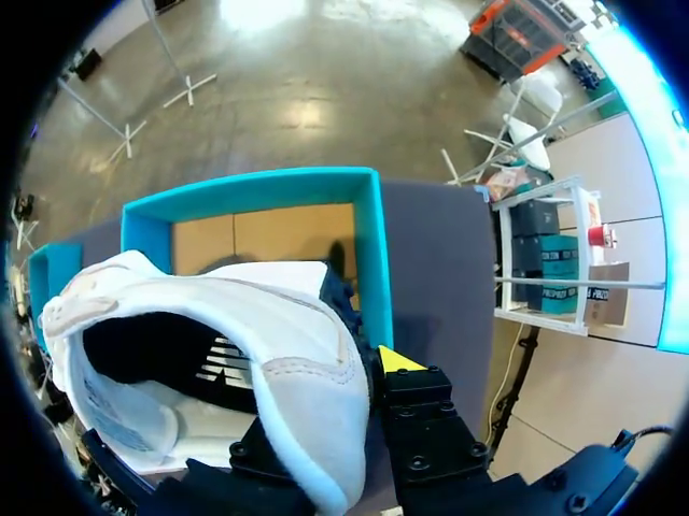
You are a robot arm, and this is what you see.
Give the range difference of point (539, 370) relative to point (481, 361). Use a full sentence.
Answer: Behind point (481, 361), at a greater camera distance, sits point (539, 370), by 30.6in.
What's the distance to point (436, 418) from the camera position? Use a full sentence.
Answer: The distance from the camera to point (436, 418) is 2.5in.
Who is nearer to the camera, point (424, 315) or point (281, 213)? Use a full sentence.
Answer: In this photo, of point (424, 315) and point (281, 213), the one closer to the camera is point (281, 213).
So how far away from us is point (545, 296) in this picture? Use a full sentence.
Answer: Point (545, 296) appears at a camera distance of 39.5in.
